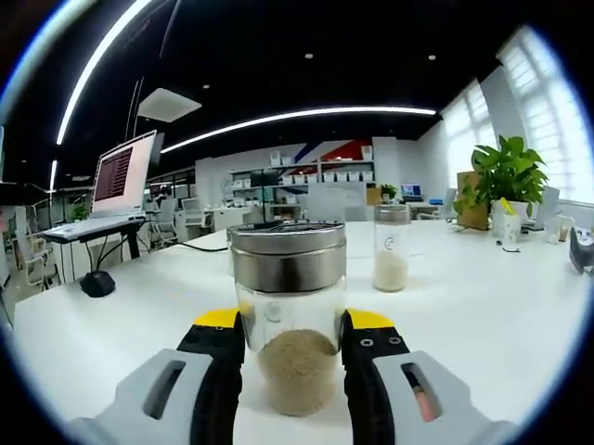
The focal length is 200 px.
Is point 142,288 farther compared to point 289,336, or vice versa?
point 142,288

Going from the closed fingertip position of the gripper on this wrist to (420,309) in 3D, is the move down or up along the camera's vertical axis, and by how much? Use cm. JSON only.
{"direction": "down", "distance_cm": 5.1}

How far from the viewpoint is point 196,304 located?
230mm

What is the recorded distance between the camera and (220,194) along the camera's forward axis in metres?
5.164

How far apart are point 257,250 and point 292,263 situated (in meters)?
0.014

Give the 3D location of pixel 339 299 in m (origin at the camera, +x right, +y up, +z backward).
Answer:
(0.019, -0.034, -0.079)

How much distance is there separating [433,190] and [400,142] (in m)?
1.596

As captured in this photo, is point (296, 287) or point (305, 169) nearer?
point (296, 287)

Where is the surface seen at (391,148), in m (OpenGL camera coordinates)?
(2.538, 1.937, -4.476)

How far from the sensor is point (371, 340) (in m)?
0.067

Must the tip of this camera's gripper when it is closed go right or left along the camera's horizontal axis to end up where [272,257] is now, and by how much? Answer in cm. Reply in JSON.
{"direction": "left", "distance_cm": 1.9}

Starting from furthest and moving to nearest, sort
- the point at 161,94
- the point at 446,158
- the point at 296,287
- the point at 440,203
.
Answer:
the point at 446,158 → the point at 440,203 → the point at 161,94 → the point at 296,287

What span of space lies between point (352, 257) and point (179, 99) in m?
3.202

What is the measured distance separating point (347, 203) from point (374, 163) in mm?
3902

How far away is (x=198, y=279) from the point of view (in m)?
0.318

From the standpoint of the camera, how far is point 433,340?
0.126 meters

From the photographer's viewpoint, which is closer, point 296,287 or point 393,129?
point 296,287

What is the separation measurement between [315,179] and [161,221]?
12.545 ft

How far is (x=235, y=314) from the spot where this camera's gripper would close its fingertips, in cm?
5.6

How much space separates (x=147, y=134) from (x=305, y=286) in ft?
2.057

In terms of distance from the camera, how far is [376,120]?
4.195 metres

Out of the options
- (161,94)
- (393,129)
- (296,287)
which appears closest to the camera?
(296,287)

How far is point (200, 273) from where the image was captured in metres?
0.352

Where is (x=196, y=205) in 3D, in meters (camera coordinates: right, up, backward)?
(-1.908, 0.322, -3.442)

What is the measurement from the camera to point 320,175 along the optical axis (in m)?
5.004

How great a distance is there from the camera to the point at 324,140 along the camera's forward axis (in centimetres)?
508.8

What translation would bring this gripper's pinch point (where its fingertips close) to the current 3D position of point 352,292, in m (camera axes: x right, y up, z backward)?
(0.070, -0.046, -0.132)
